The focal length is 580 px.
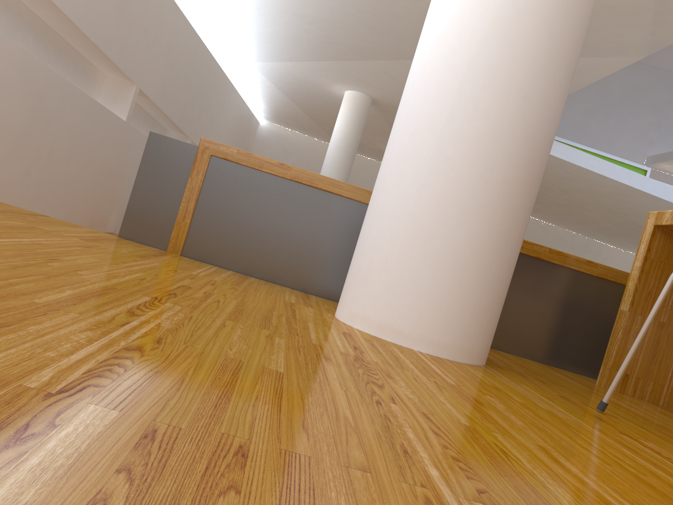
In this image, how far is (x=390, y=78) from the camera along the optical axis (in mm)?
7689

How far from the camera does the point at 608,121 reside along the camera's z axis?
13.4 metres

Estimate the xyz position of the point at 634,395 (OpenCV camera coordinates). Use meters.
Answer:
(0.97, 0.47, 1.90)

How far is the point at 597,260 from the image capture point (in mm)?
13500

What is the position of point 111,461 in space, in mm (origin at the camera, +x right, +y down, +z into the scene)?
(-146, 135, 377)

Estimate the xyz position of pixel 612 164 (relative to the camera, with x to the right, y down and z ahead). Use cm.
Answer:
(408, -130, 861)

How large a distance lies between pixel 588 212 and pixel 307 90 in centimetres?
593

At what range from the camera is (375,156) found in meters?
12.6

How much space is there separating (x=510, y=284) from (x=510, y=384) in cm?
86

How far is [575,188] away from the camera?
990cm

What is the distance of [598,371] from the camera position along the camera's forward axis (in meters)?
2.15

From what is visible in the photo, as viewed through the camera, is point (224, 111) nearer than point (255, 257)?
No

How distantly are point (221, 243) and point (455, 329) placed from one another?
944mm

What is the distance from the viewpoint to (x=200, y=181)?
6.56 feet

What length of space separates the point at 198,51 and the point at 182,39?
26.3 inches

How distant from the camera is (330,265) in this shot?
2.05 m

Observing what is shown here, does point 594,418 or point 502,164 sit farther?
point 502,164

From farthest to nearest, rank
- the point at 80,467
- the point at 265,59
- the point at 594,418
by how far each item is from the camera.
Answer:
the point at 265,59, the point at 594,418, the point at 80,467

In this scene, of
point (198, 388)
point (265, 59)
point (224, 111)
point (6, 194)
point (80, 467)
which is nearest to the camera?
point (80, 467)

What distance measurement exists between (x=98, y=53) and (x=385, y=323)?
9.09 ft

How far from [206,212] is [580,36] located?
49.7 inches

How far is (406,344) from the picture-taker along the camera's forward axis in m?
1.40

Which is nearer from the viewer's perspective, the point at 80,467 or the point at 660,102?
the point at 80,467
